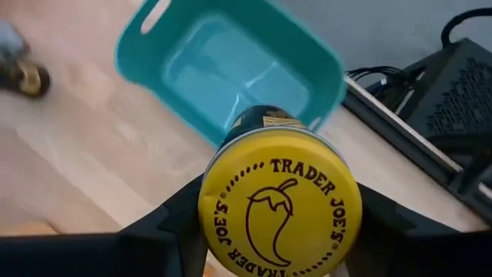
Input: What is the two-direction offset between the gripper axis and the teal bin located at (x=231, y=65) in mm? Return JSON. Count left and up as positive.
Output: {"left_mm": 31, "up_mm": 34}
